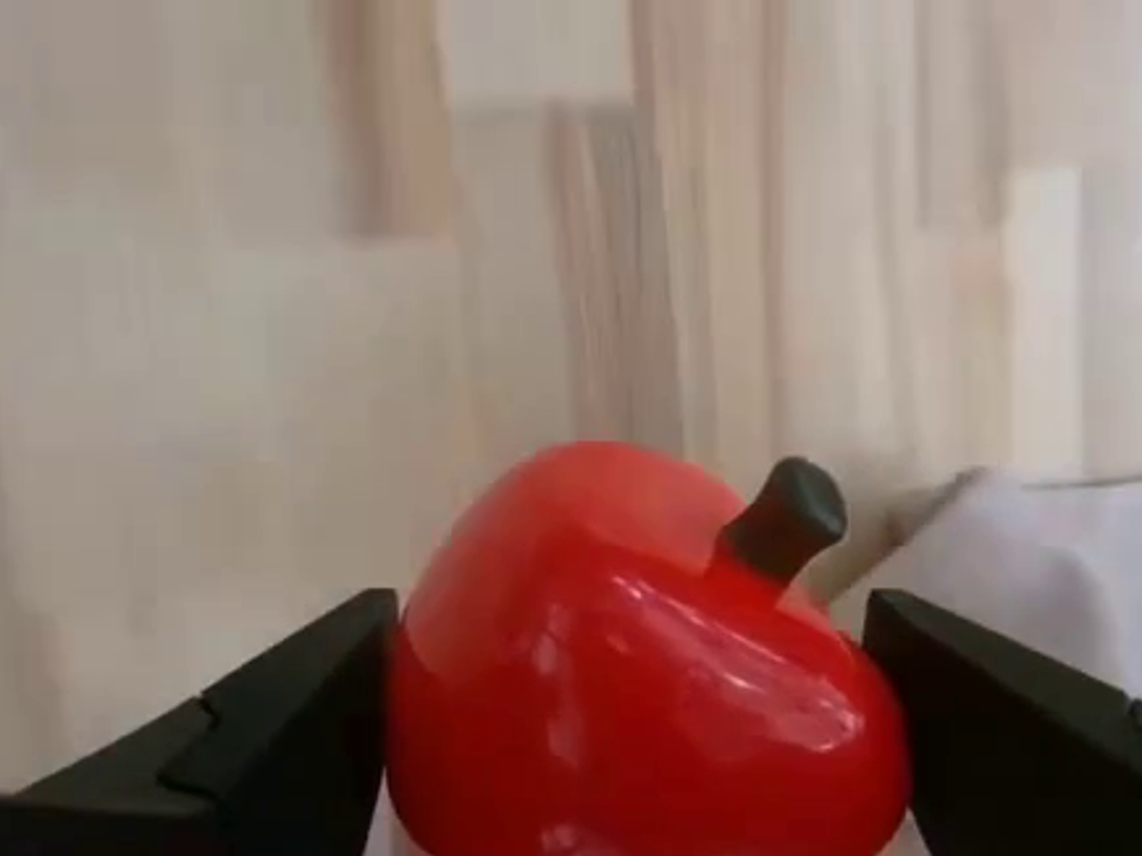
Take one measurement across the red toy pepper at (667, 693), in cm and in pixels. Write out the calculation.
Physical span: about 5.0 cm
Endpoints: (389, 693), (891, 693)
Span in pixels = 891 - 389 = 502 px
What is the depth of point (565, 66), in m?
0.184
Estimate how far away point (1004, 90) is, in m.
0.213
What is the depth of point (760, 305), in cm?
20.2
